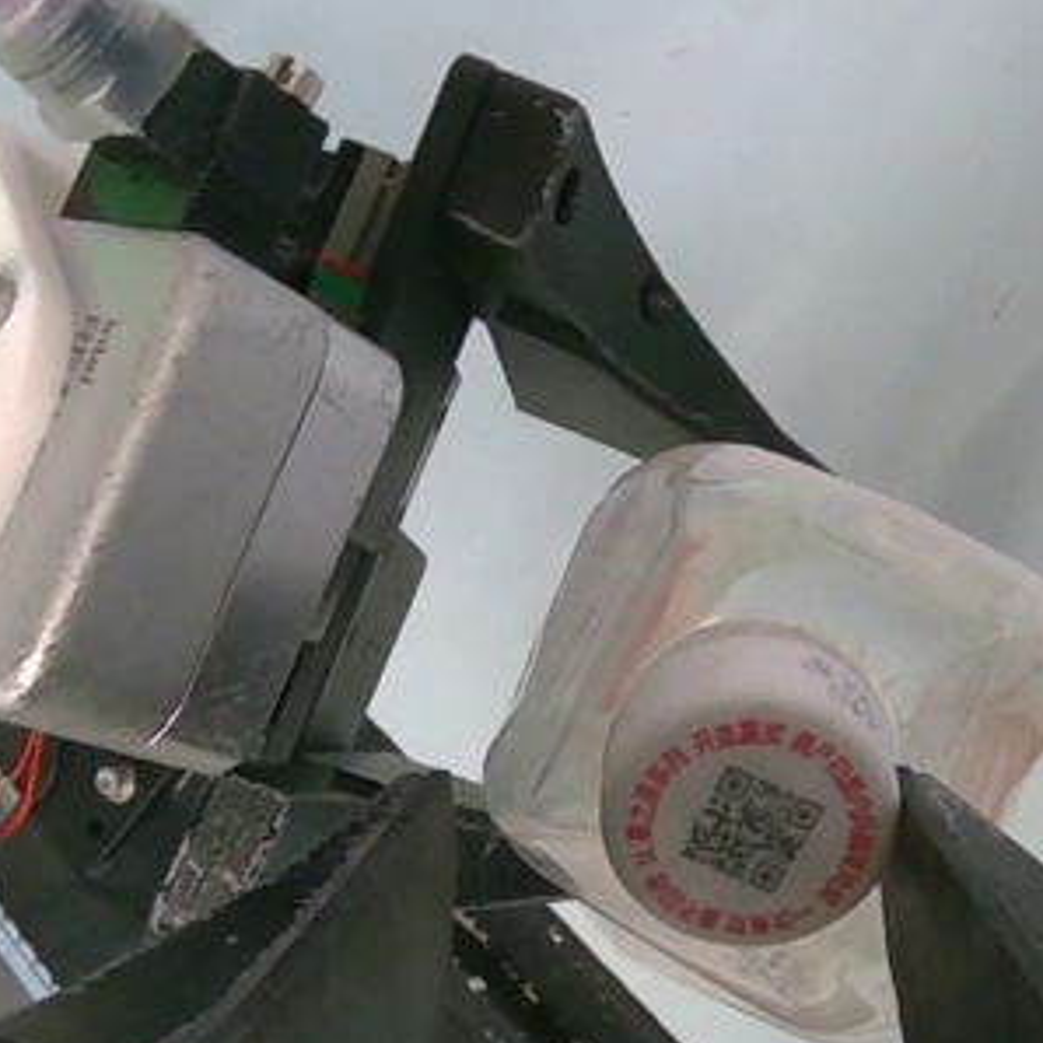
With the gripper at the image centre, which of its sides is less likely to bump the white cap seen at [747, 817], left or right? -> left
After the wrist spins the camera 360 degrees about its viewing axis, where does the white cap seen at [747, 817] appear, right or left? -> right
